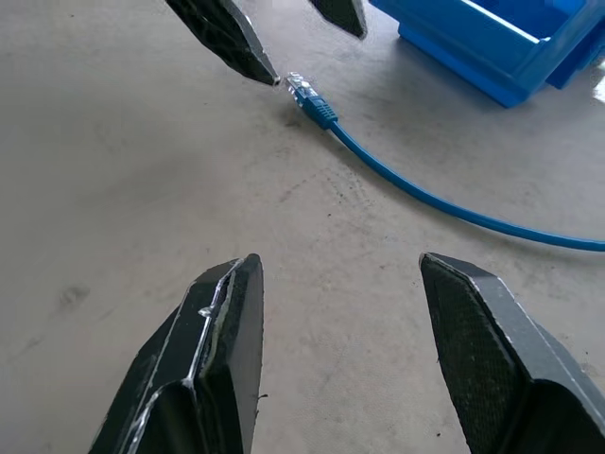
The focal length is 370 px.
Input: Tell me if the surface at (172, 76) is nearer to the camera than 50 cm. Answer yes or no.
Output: yes
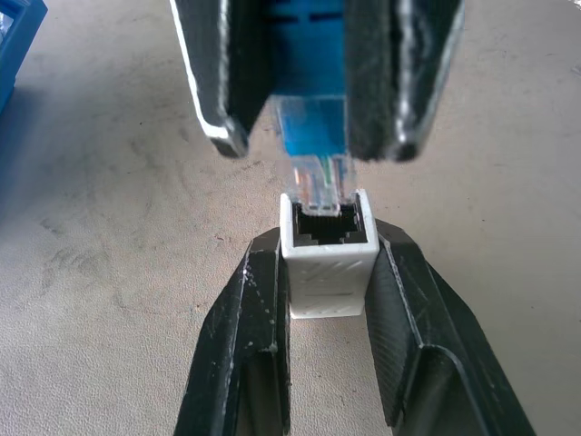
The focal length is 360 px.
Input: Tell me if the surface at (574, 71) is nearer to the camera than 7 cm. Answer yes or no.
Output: no
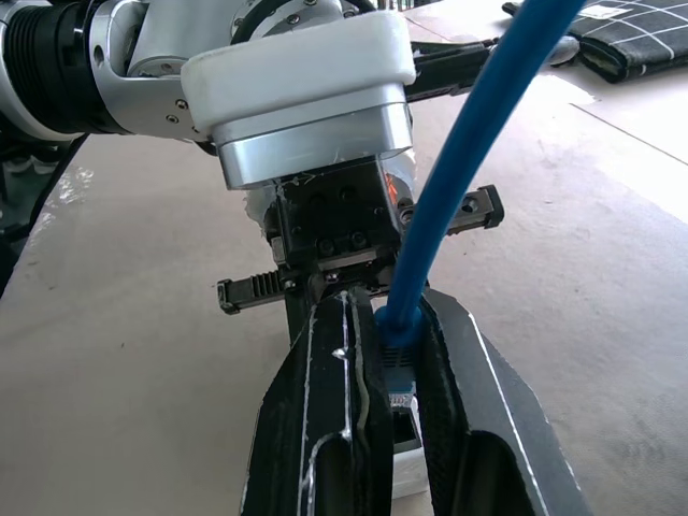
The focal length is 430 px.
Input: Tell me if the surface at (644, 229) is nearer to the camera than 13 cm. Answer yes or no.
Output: no
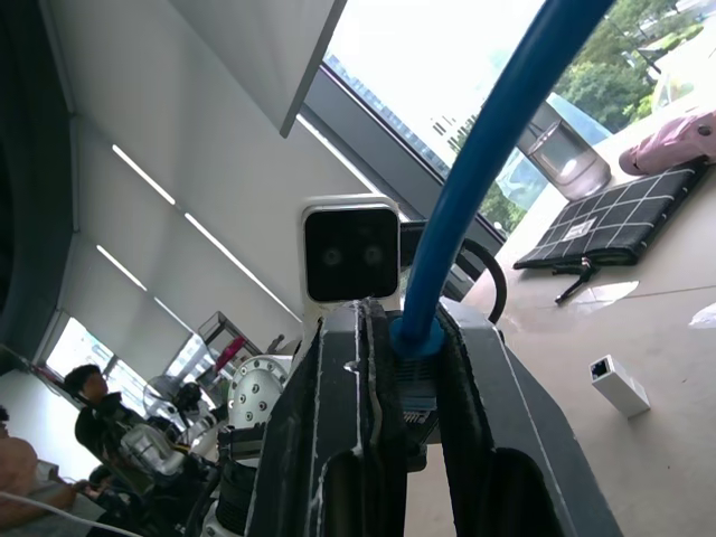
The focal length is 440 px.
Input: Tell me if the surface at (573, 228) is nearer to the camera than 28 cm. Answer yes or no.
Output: no
